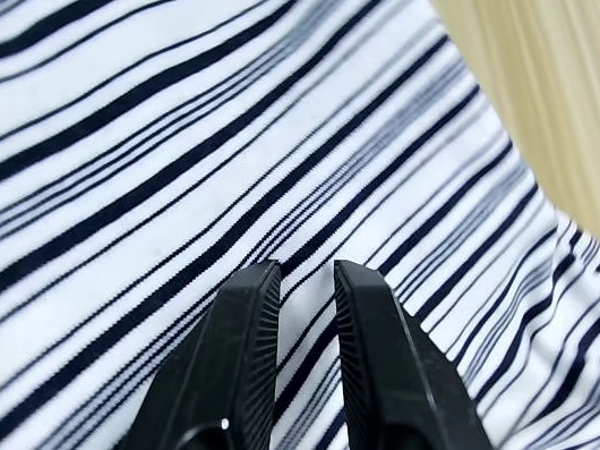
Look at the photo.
The range from the camera to point (6, 345) is 79 millimetres.
Measured from the camera, point (373, 281) is 77 millimetres away.
Point (221, 337) appears at a camera distance of 63 millimetres.
The 3D distance between point (221, 337) and point (17, 3) comes to 106 millimetres.
